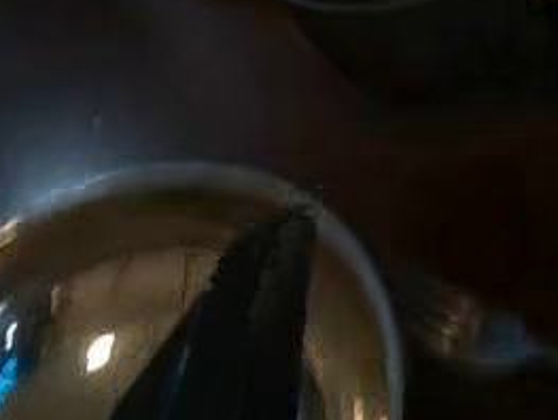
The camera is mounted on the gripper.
(1) What is the distance between the point at (98, 138) and the point at (81, 338), measured point to point?
(a) 0.14 m
(b) 0.24 m
(c) 0.68 m
(d) 0.41 m
Solution: (a)
(2) Taking 0.1 m as the threshold, is the point at (81, 338) beyond it from the camera?
(a) No
(b) Yes
Solution: (b)
(3) Guess how far the point at (380, 363) is from the lens.
(a) 0.88 m
(b) 0.46 m
(c) 0.24 m
(d) 1.70 m
Solution: (c)
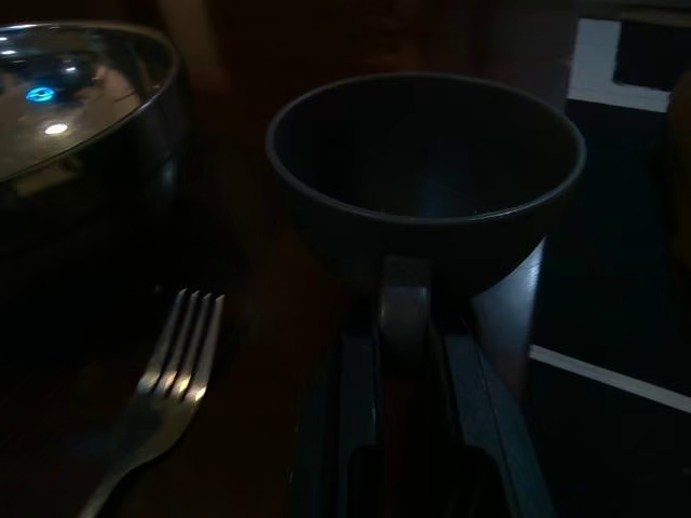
(4) What is the distance between the point at (17, 432) and the point at (280, 136), measured point to point?
(a) 0.28 m
(b) 0.13 m
(c) 0.06 m
(d) 0.59 m
Solution: (b)
(5) Taking 0.3 m as the threshold, is the point at (17, 432) beyond it from the camera?
(a) Yes
(b) No
Solution: (b)
(6) Guess how far the point at (160, 382) is from the lens.
(a) 0.09 m
(b) 0.25 m
(c) 0.06 m
(d) 0.15 m
Solution: (d)
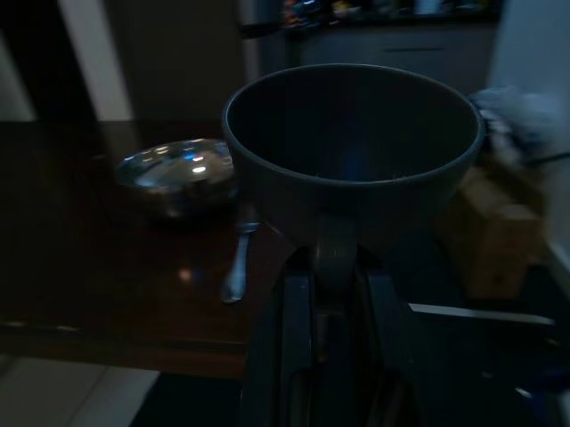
(7) What is the distance between the point at (208, 294) and the point at (341, 101), measured point to point?
(a) 0.10 m
(b) 0.22 m
Solution: (b)
(8) Taking 0.1 m as the threshold, is the point at (208, 294) beyond it from the camera?
(a) Yes
(b) No
Solution: (a)
(9) Guess how far the point at (500, 377) is from the lens.
(a) 0.91 m
(b) 1.57 m
Solution: (a)
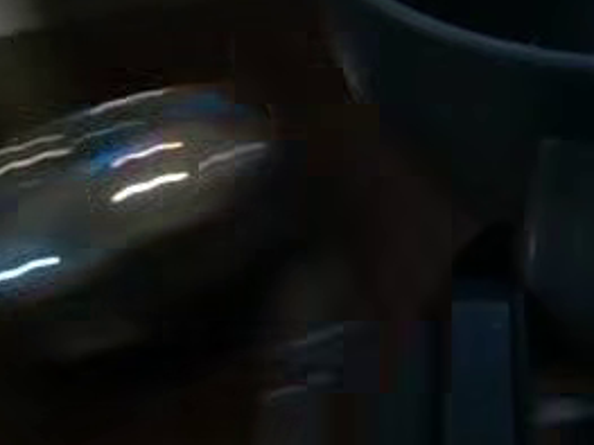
(10) What is the distance between the point at (536, 91) and the point at (389, 419), measured point to point?
(a) 0.06 m
(b) 0.04 m
Solution: (b)
(11) Taking 0.3 m as the threshold, is the point at (199, 125) beyond it from the camera?
(a) Yes
(b) No
Solution: (a)
(12) Guess how far the point at (432, 125) is from the lens.
(a) 0.11 m
(b) 0.05 m
(c) 0.23 m
Solution: (a)
